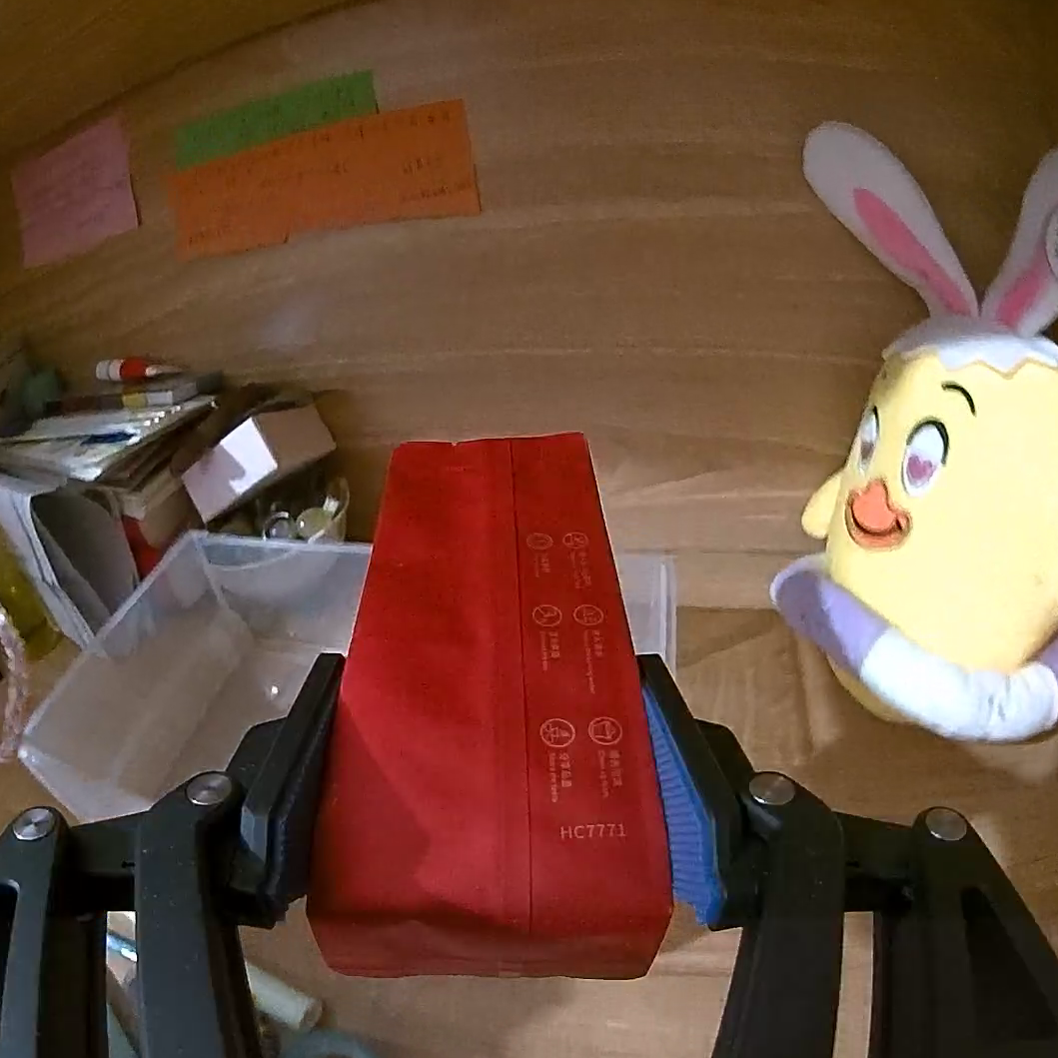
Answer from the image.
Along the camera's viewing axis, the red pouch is 8.0 cm out.
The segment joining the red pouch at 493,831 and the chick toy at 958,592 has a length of 19.7 cm.
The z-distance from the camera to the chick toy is 17.6 cm.
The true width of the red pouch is 5.0 cm.
